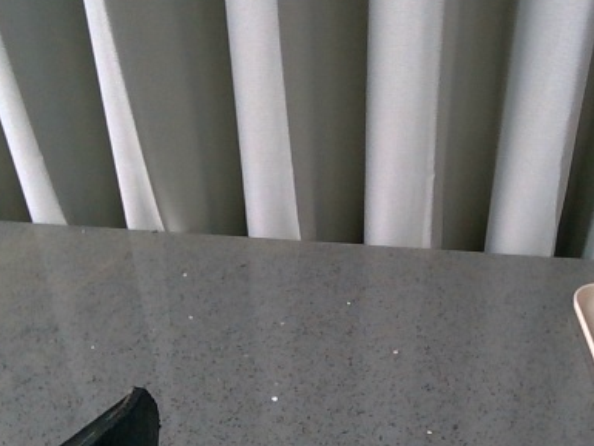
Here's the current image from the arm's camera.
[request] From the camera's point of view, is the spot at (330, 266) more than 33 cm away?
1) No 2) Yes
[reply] 2)
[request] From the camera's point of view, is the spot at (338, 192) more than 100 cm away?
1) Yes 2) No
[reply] 2)
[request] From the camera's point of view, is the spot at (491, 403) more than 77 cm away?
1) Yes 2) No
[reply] 2)
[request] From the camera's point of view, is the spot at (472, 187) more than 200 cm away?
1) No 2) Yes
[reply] 1)
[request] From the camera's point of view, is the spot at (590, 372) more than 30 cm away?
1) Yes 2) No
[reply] 1)
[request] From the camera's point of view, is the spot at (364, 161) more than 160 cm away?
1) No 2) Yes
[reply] 1)
